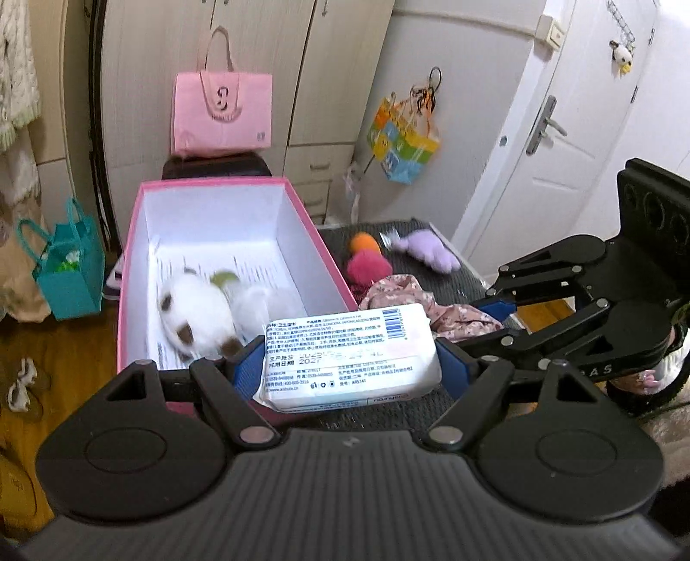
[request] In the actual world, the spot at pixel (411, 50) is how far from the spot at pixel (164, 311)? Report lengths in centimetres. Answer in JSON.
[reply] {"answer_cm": 123.1}
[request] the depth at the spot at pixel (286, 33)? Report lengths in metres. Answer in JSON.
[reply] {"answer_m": 0.876}
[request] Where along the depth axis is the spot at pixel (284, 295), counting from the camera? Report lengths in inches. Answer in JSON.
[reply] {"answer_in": 11.9}
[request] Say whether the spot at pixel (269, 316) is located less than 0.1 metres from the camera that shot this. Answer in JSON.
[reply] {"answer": false}
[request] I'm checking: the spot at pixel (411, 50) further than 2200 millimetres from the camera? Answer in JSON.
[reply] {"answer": false}
